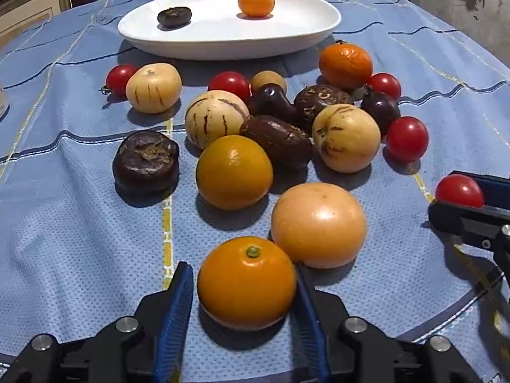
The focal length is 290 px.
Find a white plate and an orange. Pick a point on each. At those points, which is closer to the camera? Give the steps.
White plate: at (219, 33), depth ≈ 29.3 cm
Orange: at (248, 278), depth ≈ 9.4 cm
Comparison: 9.4 < 29.3
Closer: orange
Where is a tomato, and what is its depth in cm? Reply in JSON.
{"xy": [455, 188], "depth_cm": 12.5}
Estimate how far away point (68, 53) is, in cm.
31.3
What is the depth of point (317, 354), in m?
0.072
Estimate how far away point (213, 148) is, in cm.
13.6
